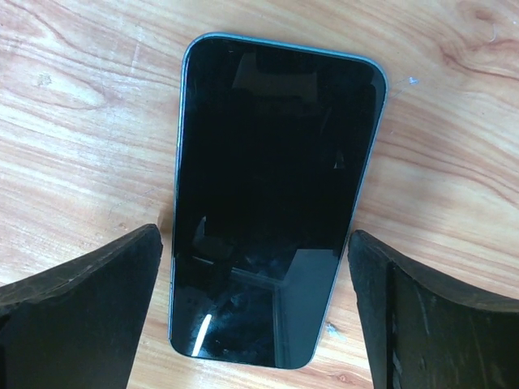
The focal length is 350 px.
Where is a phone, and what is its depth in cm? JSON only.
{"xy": [283, 105], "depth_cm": 12.6}
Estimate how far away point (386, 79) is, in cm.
12.4
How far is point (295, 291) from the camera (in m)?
0.16
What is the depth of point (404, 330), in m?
0.09
